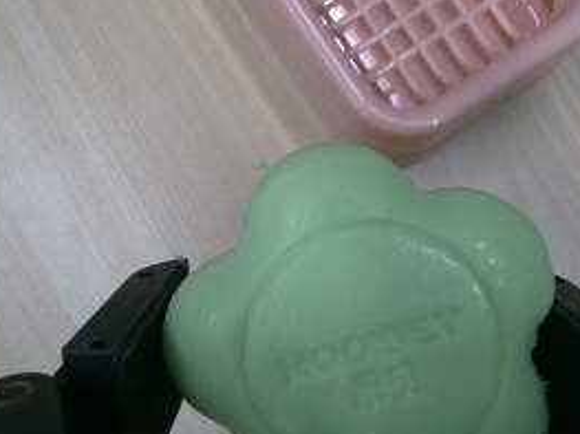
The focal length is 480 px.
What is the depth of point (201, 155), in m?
0.16
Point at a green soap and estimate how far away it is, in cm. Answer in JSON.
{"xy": [351, 327], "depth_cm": 6.6}
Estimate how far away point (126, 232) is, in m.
0.16
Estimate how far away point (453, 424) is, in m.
0.07
